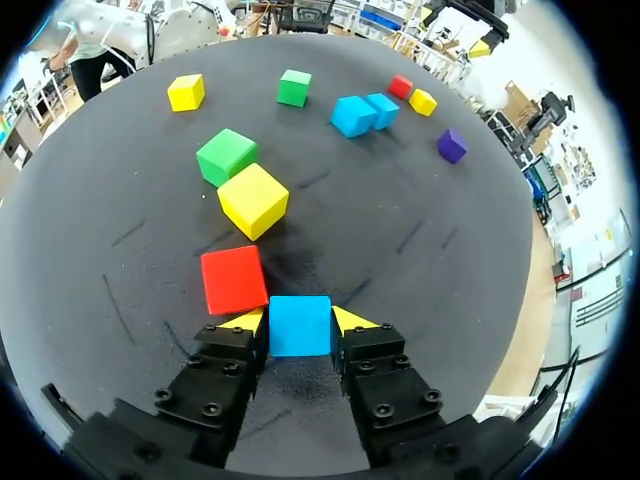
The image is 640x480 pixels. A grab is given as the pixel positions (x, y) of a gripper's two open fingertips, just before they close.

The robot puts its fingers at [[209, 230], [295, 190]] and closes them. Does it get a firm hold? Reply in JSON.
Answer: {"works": true}

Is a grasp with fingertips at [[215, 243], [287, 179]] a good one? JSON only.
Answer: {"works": true}

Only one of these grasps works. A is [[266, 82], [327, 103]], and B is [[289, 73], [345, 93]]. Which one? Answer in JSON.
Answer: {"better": "A", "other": "misses"}

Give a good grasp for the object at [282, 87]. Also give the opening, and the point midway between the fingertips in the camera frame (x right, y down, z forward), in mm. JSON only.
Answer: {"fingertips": [[271, 89], [316, 97]], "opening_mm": 50, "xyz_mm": [-14, -154, 195]}

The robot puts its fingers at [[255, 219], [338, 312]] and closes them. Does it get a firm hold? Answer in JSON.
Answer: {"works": false, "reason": "misses"}

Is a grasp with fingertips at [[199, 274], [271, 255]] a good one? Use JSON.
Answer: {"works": true}

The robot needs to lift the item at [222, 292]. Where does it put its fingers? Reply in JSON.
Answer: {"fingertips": [[196, 294], [287, 275]]}

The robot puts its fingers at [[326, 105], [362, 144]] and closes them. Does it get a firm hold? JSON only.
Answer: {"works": true}

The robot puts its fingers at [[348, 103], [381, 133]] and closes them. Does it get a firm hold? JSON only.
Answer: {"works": true}

